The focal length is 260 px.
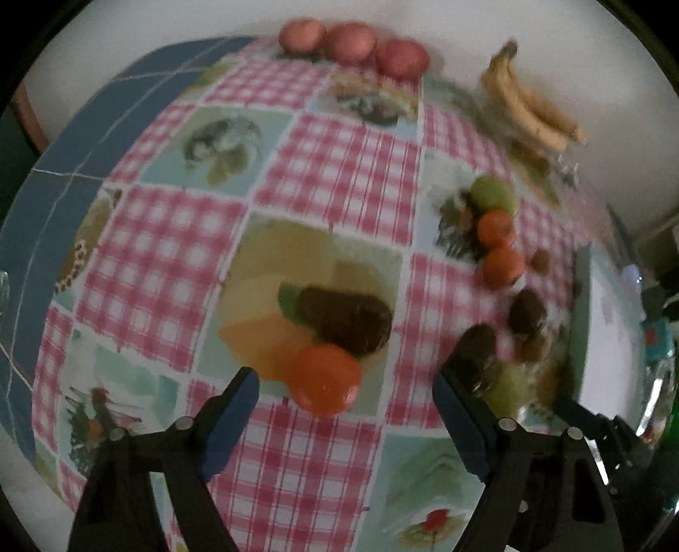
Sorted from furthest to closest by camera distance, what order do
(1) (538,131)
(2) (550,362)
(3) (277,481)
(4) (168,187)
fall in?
(1) (538,131) > (2) (550,362) > (4) (168,187) > (3) (277,481)

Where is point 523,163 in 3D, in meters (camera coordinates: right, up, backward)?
(0.255, 0.191, -0.267)

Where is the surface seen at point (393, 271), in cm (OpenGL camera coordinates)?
(3.5, 1.9, -18.0)

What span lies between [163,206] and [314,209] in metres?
0.122

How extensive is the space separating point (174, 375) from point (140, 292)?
0.207ft

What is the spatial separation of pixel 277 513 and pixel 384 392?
0.108 m

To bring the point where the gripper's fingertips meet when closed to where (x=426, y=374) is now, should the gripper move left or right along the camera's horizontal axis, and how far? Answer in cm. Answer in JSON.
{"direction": "right", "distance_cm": 5.6}

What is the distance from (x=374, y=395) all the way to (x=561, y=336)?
21.5 centimetres

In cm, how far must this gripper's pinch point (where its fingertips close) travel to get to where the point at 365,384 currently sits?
3.3

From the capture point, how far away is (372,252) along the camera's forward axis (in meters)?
0.181

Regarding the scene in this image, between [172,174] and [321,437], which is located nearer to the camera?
[321,437]

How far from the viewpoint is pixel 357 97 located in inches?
9.04

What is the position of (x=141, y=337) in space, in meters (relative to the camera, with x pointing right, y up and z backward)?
(-0.134, -0.026, -0.133)

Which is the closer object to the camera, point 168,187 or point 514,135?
point 168,187

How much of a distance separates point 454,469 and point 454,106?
430 mm

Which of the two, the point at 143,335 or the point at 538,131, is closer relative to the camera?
the point at 143,335

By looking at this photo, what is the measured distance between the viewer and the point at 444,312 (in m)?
0.179

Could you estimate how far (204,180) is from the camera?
0.563ft

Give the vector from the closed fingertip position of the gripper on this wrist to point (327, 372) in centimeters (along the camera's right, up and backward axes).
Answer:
(-0.8, -0.2, 0.5)

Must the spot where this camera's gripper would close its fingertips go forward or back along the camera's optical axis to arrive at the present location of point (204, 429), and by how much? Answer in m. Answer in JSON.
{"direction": "back", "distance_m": 0.072}

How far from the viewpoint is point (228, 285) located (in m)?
0.155

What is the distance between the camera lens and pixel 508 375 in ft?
0.459

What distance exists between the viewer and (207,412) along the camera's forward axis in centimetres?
6.6

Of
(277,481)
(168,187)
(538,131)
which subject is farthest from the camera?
(538,131)

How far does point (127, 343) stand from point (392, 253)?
7.84 inches

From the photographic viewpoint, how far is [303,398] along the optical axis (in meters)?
0.125

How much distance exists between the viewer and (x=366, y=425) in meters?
0.147
